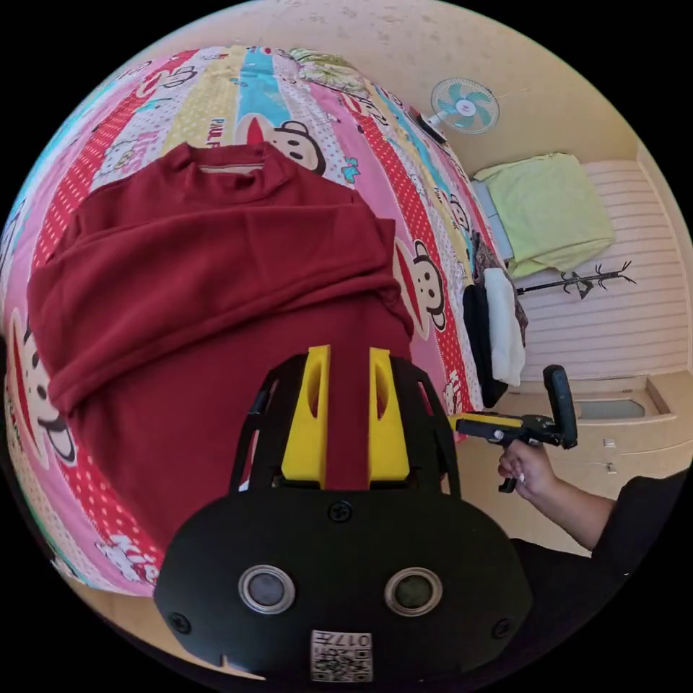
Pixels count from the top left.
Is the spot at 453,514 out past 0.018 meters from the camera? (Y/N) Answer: Y.
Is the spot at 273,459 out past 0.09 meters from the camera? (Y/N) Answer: N.
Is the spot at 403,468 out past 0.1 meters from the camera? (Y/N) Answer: N.
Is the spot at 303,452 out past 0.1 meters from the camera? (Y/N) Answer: N.
